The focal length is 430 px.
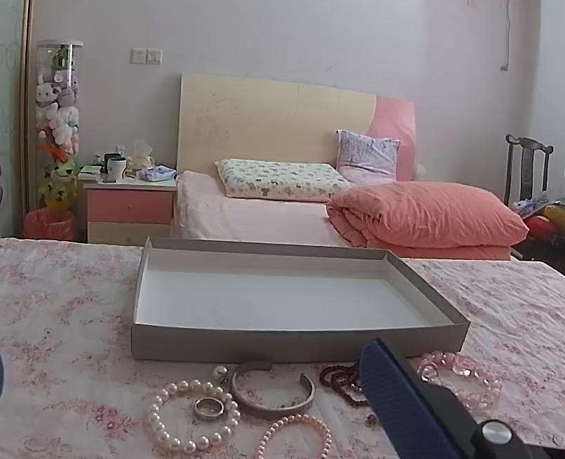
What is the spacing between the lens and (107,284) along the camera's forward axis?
1.449 ft

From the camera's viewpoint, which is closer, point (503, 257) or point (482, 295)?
point (482, 295)

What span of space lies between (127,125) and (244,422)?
224.9 cm

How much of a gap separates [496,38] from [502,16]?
20.7 centimetres

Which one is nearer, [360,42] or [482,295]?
[482,295]

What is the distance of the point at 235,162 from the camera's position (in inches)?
89.93

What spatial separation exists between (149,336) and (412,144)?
102.71 inches

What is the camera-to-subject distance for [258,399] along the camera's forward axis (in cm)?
31.3

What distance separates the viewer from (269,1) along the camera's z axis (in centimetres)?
225.5

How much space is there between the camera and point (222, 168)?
7.057ft

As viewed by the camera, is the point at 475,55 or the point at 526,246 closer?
the point at 526,246

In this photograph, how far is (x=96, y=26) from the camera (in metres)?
2.02

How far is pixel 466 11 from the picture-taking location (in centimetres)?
262.4

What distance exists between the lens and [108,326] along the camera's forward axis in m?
0.37

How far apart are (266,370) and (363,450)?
11.2cm

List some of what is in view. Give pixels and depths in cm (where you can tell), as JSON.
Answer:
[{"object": "white pearl bracelet", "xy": [191, 416]}, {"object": "pink pearl bracelet", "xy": [295, 451]}, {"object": "empty grey tray", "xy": [298, 339], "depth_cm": 35.1}, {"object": "silver cuff", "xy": [274, 392], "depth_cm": 32.3}]

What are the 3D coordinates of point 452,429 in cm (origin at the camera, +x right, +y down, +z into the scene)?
(3.7, 4.0, 7.7)

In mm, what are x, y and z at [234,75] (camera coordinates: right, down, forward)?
(-250, -874, 2330)
